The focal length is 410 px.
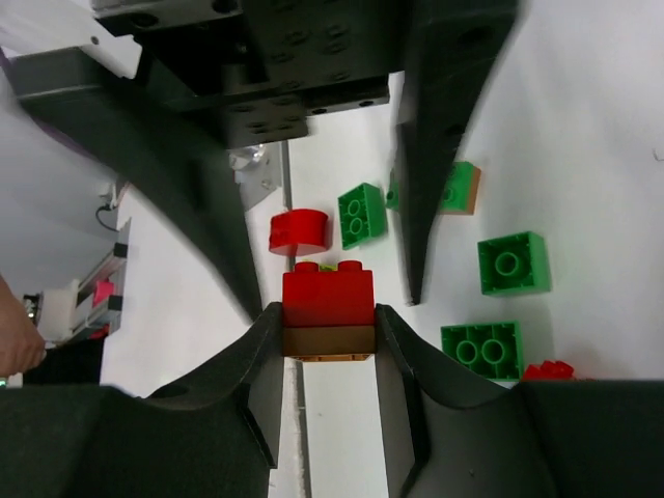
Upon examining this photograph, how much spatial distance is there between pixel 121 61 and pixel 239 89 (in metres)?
0.29

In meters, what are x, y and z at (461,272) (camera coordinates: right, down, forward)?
(0.080, 0.012, 0.270)

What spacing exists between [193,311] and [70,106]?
1.572 feet

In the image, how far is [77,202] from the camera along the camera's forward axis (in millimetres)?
1234

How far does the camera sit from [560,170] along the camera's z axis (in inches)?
9.25

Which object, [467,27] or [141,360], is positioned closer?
[467,27]

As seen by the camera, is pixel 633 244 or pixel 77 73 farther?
pixel 633 244

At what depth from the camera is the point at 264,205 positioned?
46.0cm

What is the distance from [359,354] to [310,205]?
0.28 meters

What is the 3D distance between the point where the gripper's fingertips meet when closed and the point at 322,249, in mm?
222

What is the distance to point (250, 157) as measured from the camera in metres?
0.48

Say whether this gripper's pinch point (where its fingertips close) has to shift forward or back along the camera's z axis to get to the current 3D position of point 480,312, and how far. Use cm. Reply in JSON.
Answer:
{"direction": "forward", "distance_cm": 10.6}

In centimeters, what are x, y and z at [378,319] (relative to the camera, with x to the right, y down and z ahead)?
(1.2, 2.1, 13.1)

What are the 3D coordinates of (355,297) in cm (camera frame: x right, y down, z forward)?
(0.5, 1.5, 14.0)

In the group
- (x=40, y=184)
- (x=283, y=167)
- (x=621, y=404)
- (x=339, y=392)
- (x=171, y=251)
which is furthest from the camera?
(x=40, y=184)

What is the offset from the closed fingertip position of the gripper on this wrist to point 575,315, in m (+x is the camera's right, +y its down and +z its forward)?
(0.128, 0.011, 0.066)

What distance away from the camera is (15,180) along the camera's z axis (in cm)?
109.9

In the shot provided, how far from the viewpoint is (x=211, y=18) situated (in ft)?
0.32

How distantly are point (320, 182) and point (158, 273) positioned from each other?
15.55 inches

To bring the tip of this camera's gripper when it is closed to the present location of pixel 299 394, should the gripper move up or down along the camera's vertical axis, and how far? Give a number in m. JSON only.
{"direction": "down", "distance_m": 0.103}

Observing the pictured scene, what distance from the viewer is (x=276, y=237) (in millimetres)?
372

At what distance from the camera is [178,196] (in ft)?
0.42

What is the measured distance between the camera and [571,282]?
8.66 inches

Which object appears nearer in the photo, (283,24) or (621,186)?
(283,24)

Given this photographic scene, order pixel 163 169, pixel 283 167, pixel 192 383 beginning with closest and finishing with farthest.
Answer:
pixel 192 383 → pixel 163 169 → pixel 283 167

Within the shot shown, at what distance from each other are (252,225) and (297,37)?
0.38 metres

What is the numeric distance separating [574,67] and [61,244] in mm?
1603
